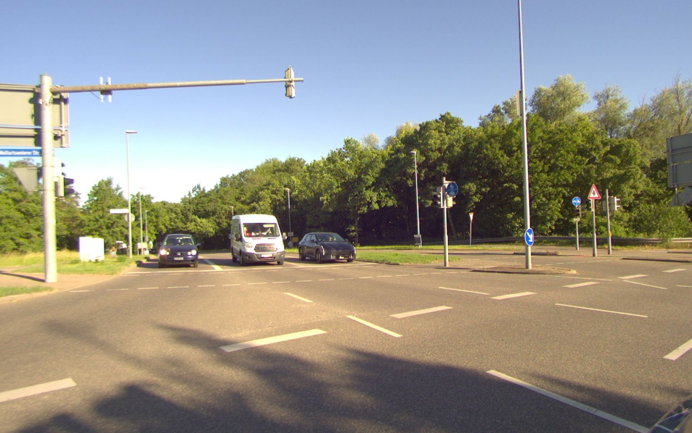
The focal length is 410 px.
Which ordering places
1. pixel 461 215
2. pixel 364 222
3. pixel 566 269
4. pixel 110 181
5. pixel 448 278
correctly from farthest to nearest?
pixel 110 181
pixel 364 222
pixel 461 215
pixel 566 269
pixel 448 278

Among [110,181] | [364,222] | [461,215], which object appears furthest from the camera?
[110,181]

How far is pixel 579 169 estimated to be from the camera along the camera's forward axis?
117ft

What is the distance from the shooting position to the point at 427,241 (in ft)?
142

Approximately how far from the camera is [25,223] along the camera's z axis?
52759 mm

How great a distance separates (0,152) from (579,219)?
38.8 m

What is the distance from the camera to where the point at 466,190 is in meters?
45.6

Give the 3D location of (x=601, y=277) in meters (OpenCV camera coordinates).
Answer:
(7.26, 1.69, 11.64)

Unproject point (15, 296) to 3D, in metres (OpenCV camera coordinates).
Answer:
(-6.61, 1.53, 8.04)

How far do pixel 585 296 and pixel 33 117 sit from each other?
14.9 m

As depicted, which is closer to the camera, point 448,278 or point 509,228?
point 448,278

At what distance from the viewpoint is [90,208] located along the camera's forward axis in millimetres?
66984

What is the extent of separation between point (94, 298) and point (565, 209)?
4238 centimetres

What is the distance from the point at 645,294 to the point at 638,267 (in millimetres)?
6531

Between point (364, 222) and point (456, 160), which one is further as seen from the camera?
point (364, 222)

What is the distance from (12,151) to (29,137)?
582mm

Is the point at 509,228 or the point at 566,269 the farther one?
the point at 509,228

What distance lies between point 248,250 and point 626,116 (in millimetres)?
45640

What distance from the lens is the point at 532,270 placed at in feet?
44.1

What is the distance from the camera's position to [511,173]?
37344 mm

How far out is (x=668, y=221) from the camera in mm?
35148

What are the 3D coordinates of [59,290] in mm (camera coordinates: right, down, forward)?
(-6756, 1672, 9475)

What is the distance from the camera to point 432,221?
44.7 m
